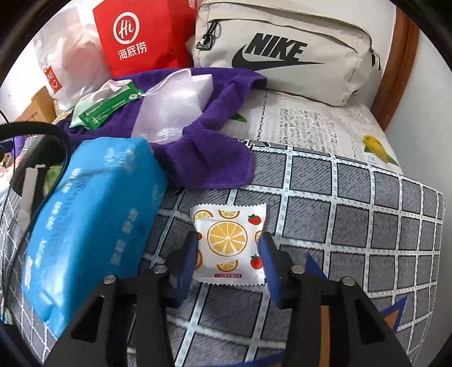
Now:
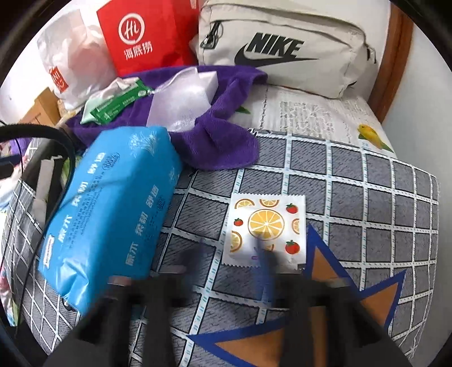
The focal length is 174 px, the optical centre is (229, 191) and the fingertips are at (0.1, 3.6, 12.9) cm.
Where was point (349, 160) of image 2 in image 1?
[357, 179]
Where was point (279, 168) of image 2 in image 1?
[277, 189]
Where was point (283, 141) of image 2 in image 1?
[282, 156]
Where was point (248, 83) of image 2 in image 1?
[246, 88]
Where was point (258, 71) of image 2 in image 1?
[257, 75]
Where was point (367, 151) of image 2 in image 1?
[376, 168]
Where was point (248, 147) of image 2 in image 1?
[242, 163]
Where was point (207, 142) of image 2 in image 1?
[195, 157]
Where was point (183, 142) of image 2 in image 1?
[168, 156]
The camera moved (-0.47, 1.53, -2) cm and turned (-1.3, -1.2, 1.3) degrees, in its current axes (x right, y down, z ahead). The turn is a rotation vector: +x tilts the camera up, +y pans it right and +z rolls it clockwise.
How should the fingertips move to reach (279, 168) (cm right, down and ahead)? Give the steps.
Match in image 1: (277, 189)
Lens distortion: small
With the camera's turn undone = (277, 189) rotated by (1.3, 1.2, -1.3) degrees = (281, 184)
Disparity in y = 184 − 168 = 16 px
Pixels from centre = 184 − 191 = -7 px
Depth = (focal length × move down − pixels from centre × move ahead) ÷ disparity = (174 × 1.53 − (-7) × (-2)) ÷ 16 = (266.22 − 14) ÷ 16 = 252.22 ÷ 16 = 15.8 cm
Right of the camera ≈ 4.7 cm
Down from the camera ≈ -2.2 cm
Offset = (right, down, depth) − fingertips = (4.7, -2.2, 15.8) − (0.1, 3.6, 12.9) = (4.6, -5.8, 2.9) cm
Between the fingers? no
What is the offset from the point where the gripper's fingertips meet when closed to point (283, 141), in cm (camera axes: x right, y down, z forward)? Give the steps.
Match in image 1: (282, 156)
Lens distortion: small
With the camera's turn undone = (282, 156) rotated by (1.3, 1.2, -1.3) degrees = (285, 150)
Disparity in y = 150 − 141 = 9 px, too small to triangulate
Depth by eye ≈ 16.9 cm
Right of the camera ≈ 5.5 cm
Down from the camera ≈ -5.3 cm
Offset = (right, down, depth) − fingertips = (5.5, -5.3, 16.9) − (0.1, 3.6, 12.9) = (5.4, -8.9, 4.0) cm
Between the fingers? no
